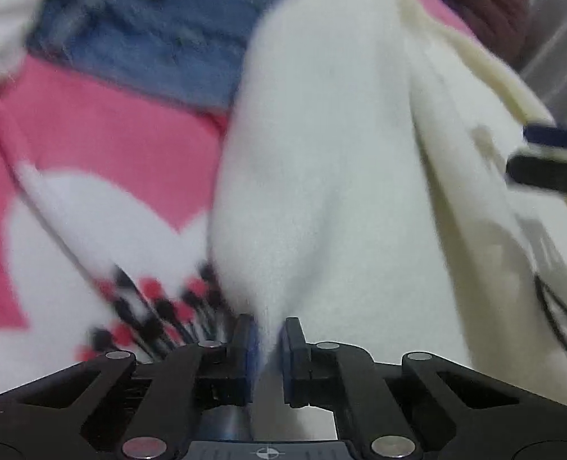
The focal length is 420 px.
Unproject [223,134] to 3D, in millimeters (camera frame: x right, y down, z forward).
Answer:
(-34, -55, 235)

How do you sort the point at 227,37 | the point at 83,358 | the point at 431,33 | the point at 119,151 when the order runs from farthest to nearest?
the point at 431,33
the point at 227,37
the point at 119,151
the point at 83,358

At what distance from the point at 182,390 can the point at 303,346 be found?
0.041 m

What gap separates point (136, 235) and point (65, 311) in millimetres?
50

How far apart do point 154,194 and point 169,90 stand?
0.072 meters

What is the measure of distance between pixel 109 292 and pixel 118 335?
0.019m

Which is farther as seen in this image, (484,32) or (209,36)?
(484,32)

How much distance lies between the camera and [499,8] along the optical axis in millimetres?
1125

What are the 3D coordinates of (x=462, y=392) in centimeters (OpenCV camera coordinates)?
(3.9, 3.6, 8.2)

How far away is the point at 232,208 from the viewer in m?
0.193

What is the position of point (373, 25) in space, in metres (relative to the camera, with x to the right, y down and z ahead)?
(0.064, -0.144, 0.267)

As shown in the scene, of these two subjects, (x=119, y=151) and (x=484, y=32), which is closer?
(x=119, y=151)

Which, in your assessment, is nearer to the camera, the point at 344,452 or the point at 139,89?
the point at 344,452

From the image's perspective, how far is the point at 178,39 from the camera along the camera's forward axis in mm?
245

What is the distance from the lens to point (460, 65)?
0.460 metres

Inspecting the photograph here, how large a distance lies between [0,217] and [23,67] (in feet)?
0.363

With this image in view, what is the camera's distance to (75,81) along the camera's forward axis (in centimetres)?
21.5

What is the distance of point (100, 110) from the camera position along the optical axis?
212 mm

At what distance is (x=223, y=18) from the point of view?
0.263 metres

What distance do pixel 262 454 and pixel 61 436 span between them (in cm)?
3.5

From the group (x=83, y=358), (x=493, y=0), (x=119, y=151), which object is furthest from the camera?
(x=493, y=0)

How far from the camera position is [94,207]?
0.584ft

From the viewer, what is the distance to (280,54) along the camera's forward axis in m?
0.229
